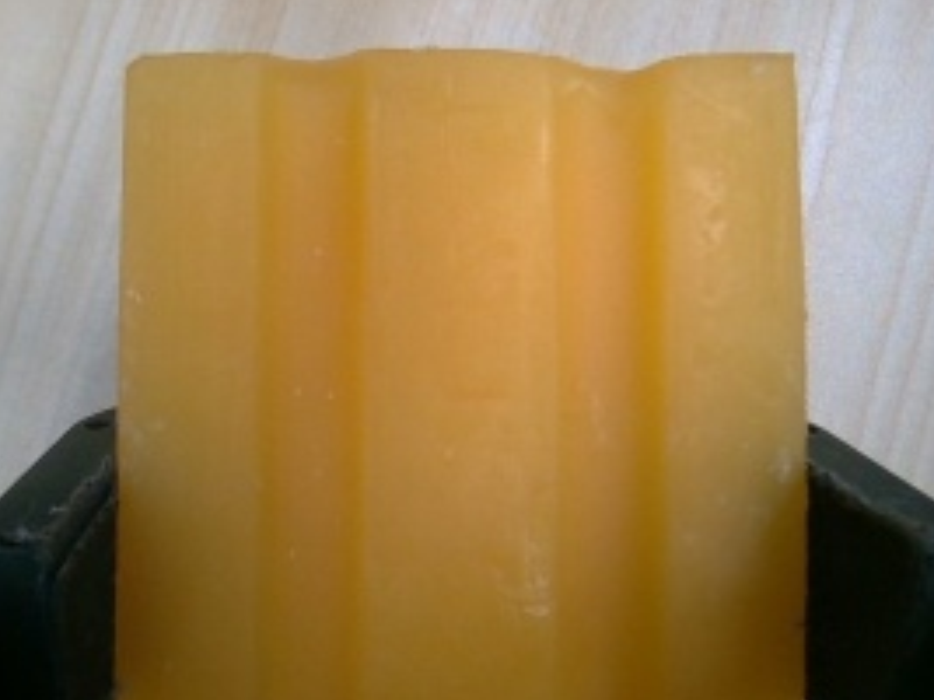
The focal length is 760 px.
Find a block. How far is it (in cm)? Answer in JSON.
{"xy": [453, 453], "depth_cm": 7.1}
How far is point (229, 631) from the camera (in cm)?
7.2
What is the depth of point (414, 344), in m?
0.071
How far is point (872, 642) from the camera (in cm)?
7.0
